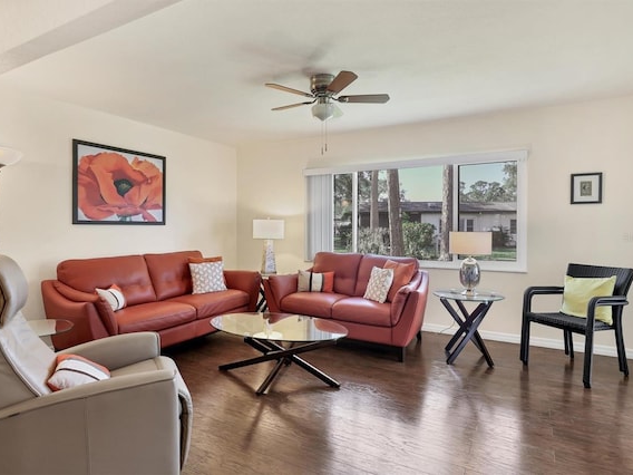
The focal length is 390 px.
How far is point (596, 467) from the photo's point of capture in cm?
202

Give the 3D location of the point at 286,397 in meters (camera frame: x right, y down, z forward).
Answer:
(-0.21, 1.15, 2.76)

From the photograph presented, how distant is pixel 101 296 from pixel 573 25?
395cm

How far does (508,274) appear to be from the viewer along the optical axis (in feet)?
13.9

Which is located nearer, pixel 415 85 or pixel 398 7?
pixel 398 7

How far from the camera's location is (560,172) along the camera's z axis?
400 centimetres

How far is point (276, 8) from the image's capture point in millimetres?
2159

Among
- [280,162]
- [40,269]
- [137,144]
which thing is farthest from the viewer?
[280,162]

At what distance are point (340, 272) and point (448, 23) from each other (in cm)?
287

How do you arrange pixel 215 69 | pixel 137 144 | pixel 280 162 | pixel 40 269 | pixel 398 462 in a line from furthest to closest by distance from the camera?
pixel 280 162
pixel 137 144
pixel 40 269
pixel 215 69
pixel 398 462

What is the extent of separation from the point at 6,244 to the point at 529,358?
4895 mm

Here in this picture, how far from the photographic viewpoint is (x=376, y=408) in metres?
2.62

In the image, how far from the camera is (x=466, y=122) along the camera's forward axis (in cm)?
441

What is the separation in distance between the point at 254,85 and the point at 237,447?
276cm

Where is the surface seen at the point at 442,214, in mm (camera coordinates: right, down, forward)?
(1509, -273, 4652)

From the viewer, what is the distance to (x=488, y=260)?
14.4ft

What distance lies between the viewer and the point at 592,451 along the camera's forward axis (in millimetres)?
2170

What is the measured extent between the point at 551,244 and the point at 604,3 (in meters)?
2.46

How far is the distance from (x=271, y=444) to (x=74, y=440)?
1059mm

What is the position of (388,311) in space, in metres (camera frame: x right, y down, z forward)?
(0.67, 0.69, 3.63)

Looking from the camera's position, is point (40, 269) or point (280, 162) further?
point (280, 162)

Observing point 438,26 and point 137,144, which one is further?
point 137,144

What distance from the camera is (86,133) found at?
3.93 meters
